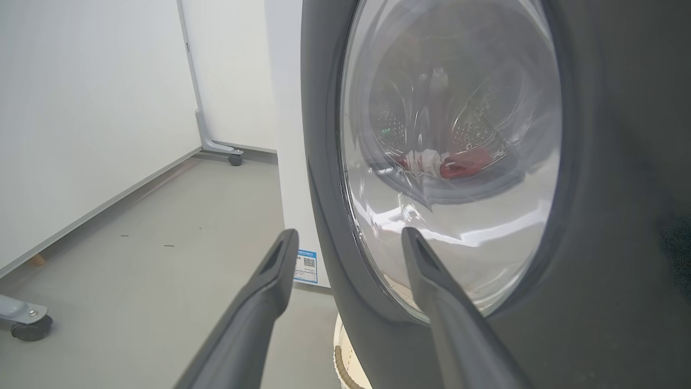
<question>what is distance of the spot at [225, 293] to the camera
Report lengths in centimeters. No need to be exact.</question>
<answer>51cm</answer>
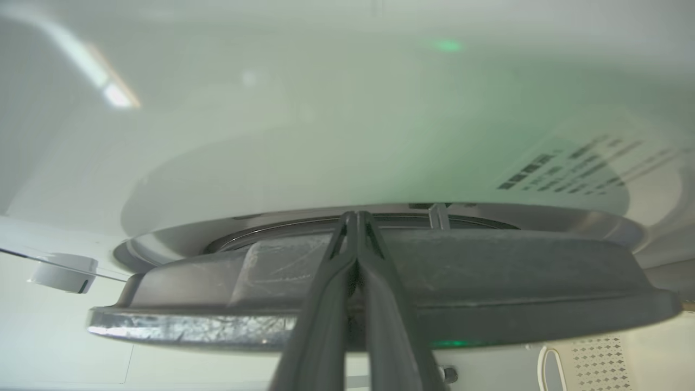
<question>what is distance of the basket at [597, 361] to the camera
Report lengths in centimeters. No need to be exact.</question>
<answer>31cm</answer>
